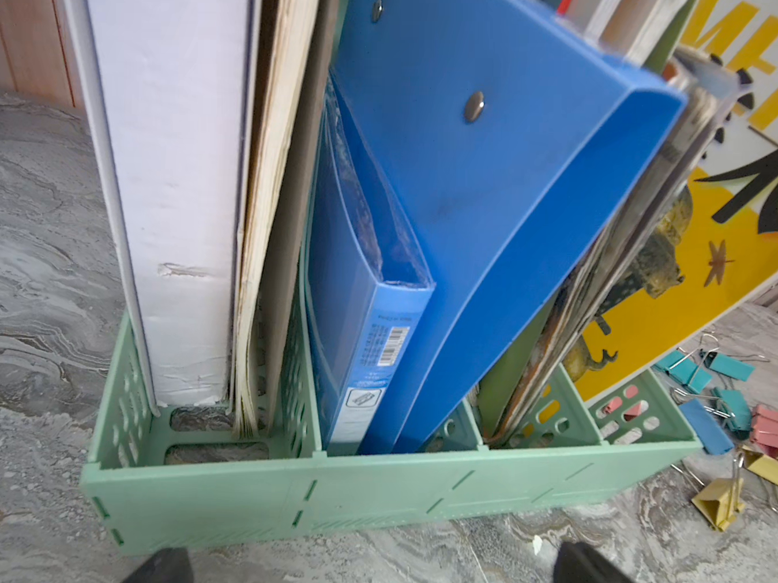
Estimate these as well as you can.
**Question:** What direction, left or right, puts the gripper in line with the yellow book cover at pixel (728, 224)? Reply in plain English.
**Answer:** Measured against the claw, the yellow book cover at pixel (728, 224) lies right.

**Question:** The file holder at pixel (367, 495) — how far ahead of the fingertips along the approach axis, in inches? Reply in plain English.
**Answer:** Along where the gripper points, the separation between its tips and the file holder at pixel (367, 495) is 2.9 in.

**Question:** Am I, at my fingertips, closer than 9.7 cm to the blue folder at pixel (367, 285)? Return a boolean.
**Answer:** true

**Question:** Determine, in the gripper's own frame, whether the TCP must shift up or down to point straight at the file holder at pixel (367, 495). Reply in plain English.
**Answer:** For pointing at the file holder at pixel (367, 495), the required vertical shift in gripper coordinates is down.

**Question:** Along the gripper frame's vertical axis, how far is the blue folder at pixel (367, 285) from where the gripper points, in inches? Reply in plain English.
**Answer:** The gripper's vertical error to the blue folder at pixel (367, 285), expressed in its own frame, is 1.9 in up.

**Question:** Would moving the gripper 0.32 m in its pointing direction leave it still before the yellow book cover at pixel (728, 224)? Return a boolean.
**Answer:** false

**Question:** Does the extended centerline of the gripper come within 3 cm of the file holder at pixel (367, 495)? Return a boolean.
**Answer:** false

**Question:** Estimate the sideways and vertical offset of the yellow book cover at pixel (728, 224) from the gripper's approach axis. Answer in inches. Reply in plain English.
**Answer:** The sideways and vertical offset from the gripper's axis to the yellow book cover at pixel (728, 224) is 7.8 in right and 1.7 in up.

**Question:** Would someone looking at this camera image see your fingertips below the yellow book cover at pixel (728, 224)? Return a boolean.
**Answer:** True.

